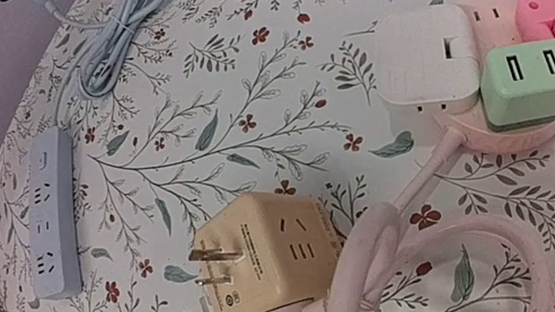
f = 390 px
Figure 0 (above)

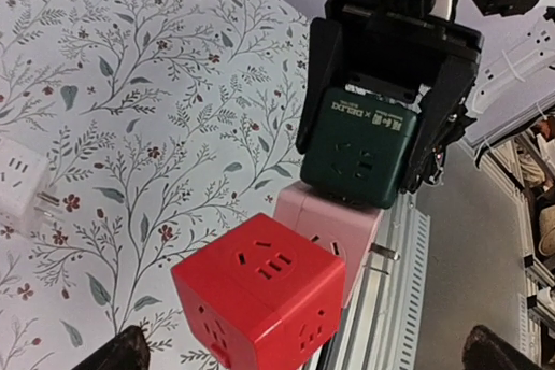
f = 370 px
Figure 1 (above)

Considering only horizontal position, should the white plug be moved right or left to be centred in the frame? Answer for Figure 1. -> Right.
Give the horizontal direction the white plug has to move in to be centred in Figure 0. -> Left.
